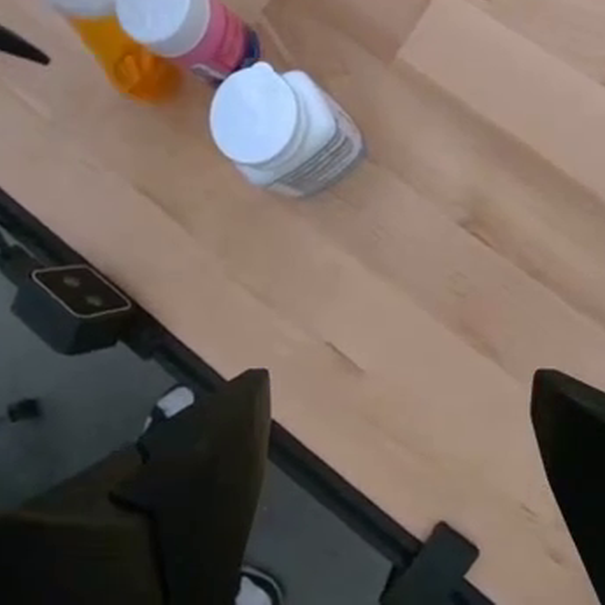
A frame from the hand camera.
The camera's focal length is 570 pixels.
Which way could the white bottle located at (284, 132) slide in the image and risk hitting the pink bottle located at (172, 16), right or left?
left
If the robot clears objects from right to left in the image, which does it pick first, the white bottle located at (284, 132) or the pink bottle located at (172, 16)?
the white bottle
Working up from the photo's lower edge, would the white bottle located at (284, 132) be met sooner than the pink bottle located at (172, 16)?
yes
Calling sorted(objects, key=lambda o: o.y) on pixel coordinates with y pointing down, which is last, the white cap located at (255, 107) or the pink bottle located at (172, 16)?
the white cap
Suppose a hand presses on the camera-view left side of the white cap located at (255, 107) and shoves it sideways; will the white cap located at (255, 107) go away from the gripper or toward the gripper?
toward the gripper
